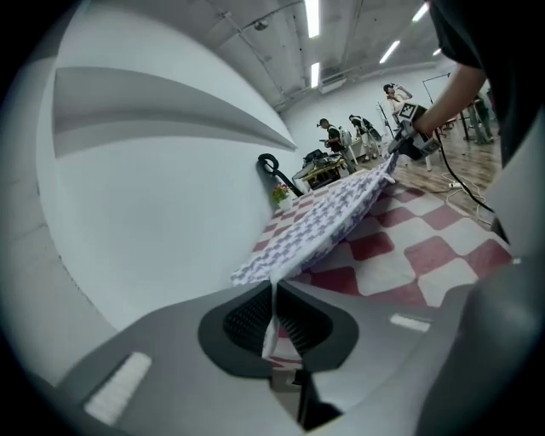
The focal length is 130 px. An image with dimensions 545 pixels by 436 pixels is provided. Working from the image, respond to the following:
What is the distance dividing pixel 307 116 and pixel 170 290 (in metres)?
5.572

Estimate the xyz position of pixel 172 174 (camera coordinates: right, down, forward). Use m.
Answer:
(-0.335, -0.145, 0.361)

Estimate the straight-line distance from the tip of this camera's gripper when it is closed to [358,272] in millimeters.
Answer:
169

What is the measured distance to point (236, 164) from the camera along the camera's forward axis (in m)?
0.733

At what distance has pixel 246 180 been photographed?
0.768m

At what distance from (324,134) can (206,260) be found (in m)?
5.221

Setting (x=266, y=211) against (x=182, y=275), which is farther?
(x=266, y=211)

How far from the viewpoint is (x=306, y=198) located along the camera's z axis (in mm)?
730

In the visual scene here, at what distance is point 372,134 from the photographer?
3.125 meters

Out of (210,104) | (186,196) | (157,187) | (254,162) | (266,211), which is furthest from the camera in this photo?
(254,162)

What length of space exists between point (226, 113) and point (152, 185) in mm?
691

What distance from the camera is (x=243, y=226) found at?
1.928 feet

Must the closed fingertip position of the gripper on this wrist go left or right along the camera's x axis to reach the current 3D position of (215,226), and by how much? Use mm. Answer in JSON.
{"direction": "left", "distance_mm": 215}

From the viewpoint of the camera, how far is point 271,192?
1.027 m

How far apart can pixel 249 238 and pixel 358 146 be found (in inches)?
196.23

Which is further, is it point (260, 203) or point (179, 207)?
point (260, 203)

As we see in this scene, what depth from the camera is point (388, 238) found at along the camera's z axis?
0.664 ft

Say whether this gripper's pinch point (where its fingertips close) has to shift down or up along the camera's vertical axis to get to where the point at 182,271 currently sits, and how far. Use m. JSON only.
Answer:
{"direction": "down", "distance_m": 0.095}

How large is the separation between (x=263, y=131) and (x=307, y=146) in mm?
3677

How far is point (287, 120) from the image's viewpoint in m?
4.195

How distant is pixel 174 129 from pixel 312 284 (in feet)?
2.368

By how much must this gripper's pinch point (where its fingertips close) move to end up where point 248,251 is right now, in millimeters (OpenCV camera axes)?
(-110, 100, 441)

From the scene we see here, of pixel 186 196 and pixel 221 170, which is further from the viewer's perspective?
pixel 221 170

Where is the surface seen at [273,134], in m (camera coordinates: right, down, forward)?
(0.035, -1.180, 1.643)

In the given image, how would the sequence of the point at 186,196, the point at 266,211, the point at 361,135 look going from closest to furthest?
the point at 186,196, the point at 266,211, the point at 361,135

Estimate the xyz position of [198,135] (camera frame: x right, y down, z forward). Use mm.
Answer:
(-357, -402, 524)

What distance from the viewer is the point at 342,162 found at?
1458mm
